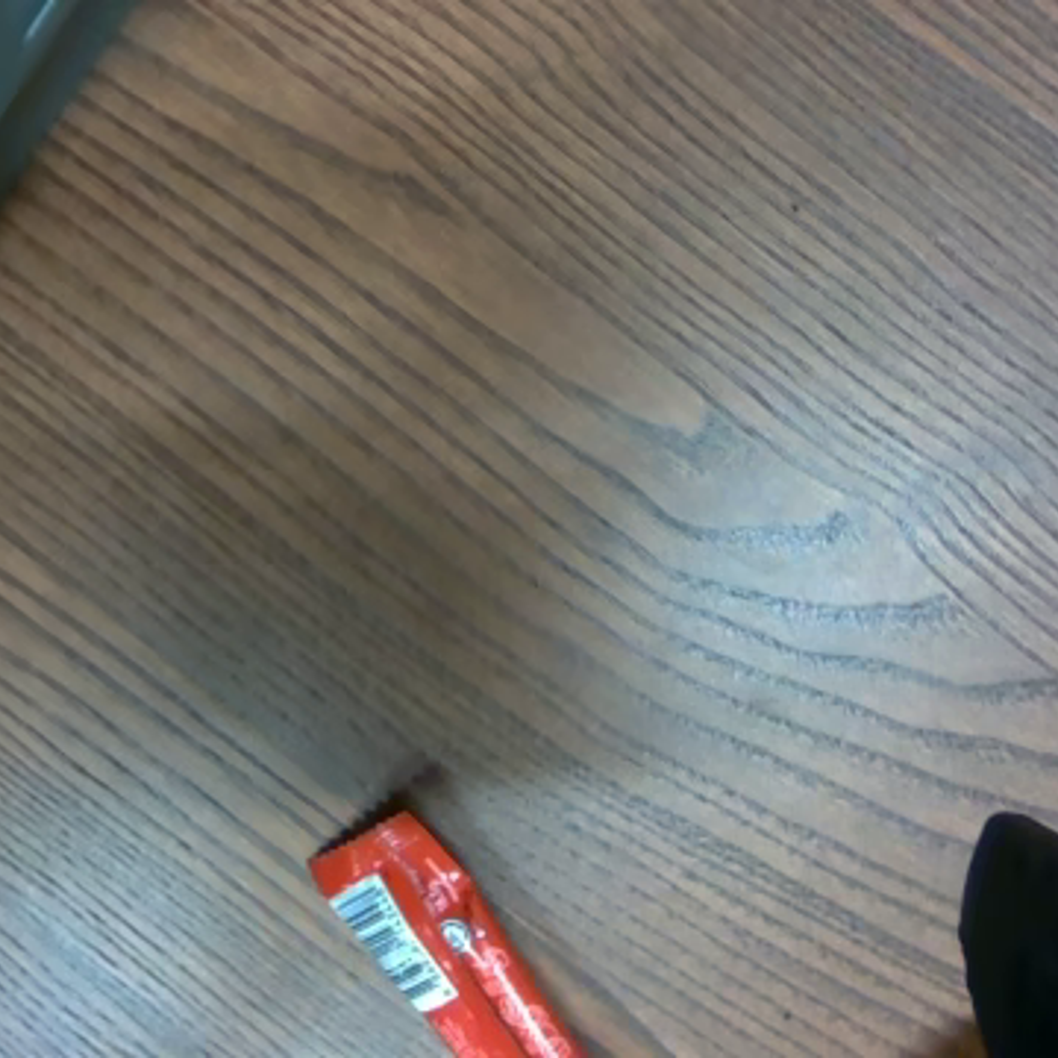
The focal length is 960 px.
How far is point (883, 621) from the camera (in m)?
0.214
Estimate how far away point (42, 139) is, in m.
0.213
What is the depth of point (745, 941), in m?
0.222
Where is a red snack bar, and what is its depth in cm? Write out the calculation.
Location: (392, 880)
Opposite edges: (403, 991), (492, 919)
Size in the image = sqrt((492 - 403)^2 + (991 - 919)^2) = 114 px
Actual size: about 2.7 cm
Distance = focal length * actual size / size in the image = 960 * 2.7 / 114 = 22.7 cm
